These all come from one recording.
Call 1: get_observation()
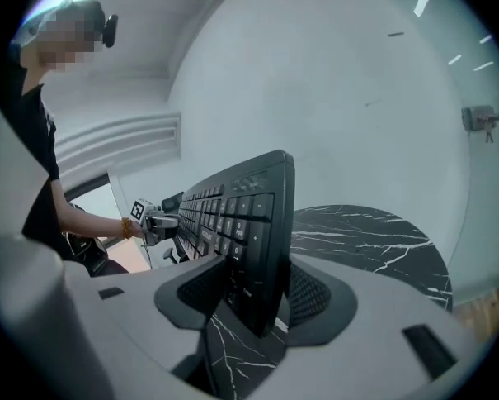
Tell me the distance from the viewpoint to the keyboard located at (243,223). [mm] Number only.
100
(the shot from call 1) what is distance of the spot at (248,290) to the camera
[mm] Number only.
87
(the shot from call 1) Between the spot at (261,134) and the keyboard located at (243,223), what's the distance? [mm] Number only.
747
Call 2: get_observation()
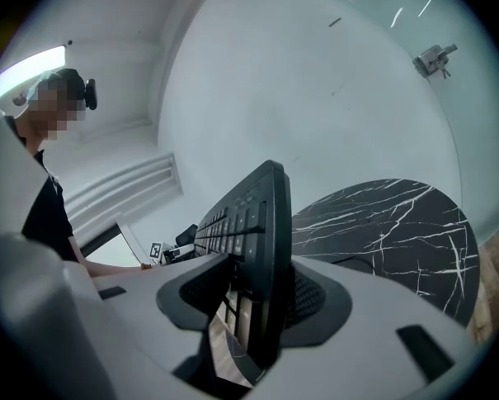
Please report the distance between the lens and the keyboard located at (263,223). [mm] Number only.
87
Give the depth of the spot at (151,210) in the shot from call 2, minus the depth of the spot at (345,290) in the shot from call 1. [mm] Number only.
1531
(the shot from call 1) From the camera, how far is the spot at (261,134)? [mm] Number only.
710
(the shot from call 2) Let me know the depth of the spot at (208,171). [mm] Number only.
1205
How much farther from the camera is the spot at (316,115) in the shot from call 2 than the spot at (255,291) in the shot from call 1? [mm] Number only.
412
